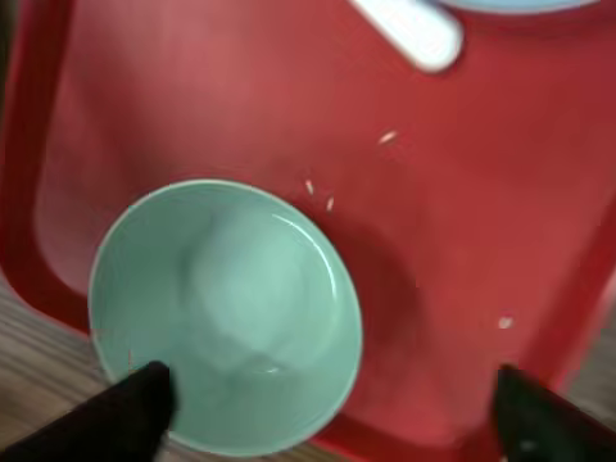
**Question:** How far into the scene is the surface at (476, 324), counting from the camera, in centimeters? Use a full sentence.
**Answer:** The surface at (476, 324) has a depth from the camera of 19.6 centimeters.

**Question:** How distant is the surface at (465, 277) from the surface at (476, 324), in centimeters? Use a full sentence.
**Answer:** The segment joining the surface at (476, 324) and the surface at (465, 277) has a length of 2.4 centimeters.

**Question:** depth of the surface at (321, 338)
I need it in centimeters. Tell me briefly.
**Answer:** The depth of the surface at (321, 338) is 20.9 centimeters.

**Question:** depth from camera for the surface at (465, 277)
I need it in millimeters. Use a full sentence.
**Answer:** From the lens, the surface at (465, 277) is about 194 millimeters away.

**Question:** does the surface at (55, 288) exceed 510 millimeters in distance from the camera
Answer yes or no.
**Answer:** No.

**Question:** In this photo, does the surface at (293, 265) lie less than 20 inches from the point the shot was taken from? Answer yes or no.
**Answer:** Yes.

